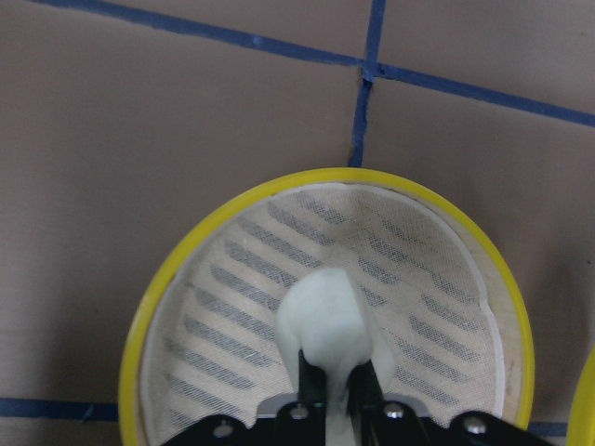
Q: My fingers need to get to the bun at 326,319. Left or right, up or down, forward or back, by how much each?
A: That's 0.1 centimetres to the left, 1.2 centimetres up and 3.2 centimetres forward.
